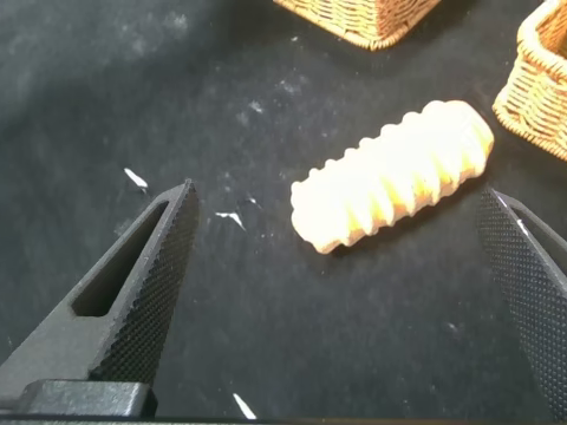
Is the point at column 261, row 209 farther from the camera than the roll at column 392, row 175, or is it the other way around?

Out of the point at column 261, row 209 and the roll at column 392, row 175, the one further from the camera is the point at column 261, row 209.

Is the point at column 75, row 392 farther from the camera than the point at column 151, row 244, or is it the other way around?

Out of the point at column 75, row 392 and the point at column 151, row 244, the one further from the camera is the point at column 151, row 244.

Is the point at column 455, row 154 farther from the camera than the point at column 196, row 129, or is it the other way around?

Out of the point at column 455, row 154 and the point at column 196, row 129, the one further from the camera is the point at column 196, row 129.

Is the point at column 483, row 146 farther from the camera than the point at column 519, row 368, or is it the other way around?

Out of the point at column 483, row 146 and the point at column 519, row 368, the one further from the camera is the point at column 483, row 146.

Distance, the point at column 519, row 368 to the roll at column 392, row 175?

As the crow flies, the point at column 519, row 368 to the roll at column 392, row 175 is 13.4 cm.

